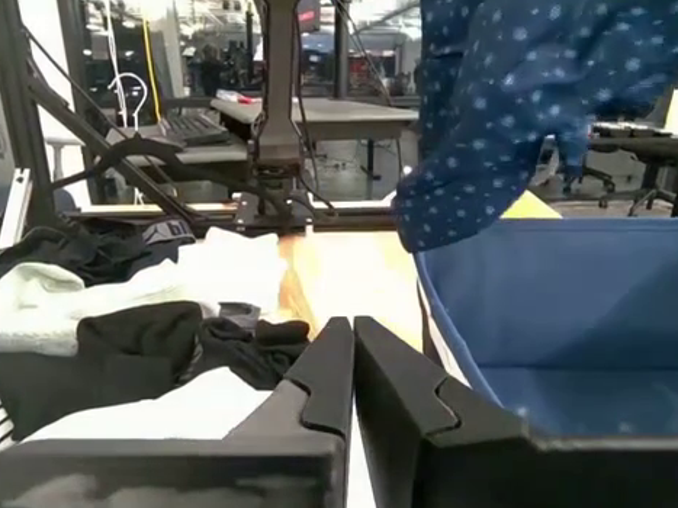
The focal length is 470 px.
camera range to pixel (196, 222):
73 centimetres
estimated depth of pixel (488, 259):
40 centimetres
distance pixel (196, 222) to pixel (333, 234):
22 centimetres
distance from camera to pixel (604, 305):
41 centimetres
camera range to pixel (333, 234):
75 centimetres
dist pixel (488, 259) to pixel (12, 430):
36 centimetres
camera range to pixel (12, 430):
27 centimetres
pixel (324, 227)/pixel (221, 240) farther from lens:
pixel (324, 227)
